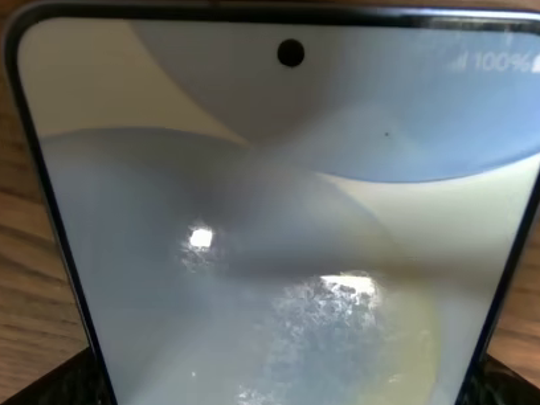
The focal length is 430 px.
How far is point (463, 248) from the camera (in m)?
0.067
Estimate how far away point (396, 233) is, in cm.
6.6
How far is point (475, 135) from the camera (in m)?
0.058
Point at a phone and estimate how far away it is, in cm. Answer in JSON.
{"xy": [297, 152], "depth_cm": 6.0}
